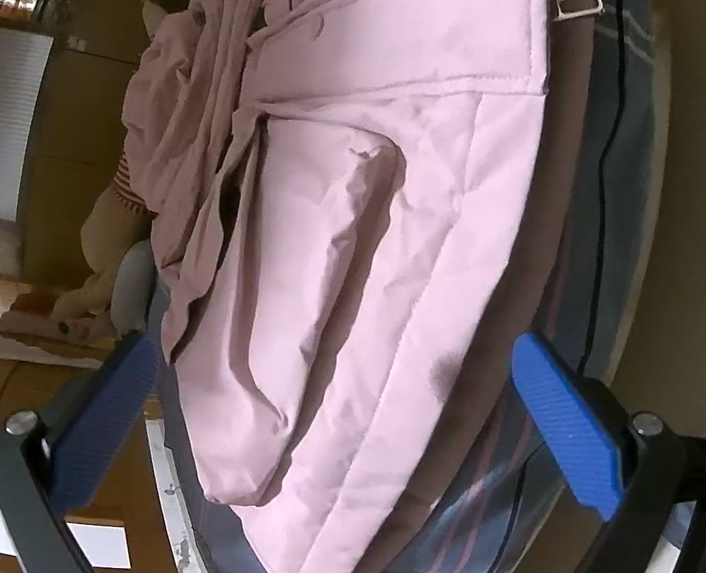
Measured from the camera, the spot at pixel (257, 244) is 24.6cm away.
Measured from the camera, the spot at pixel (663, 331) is 22.6cm away.
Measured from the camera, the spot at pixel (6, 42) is 102.2cm away.
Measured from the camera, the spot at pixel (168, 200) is 44.5cm away.
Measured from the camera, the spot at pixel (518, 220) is 14.0cm away.
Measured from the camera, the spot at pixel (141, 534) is 57.0cm away.
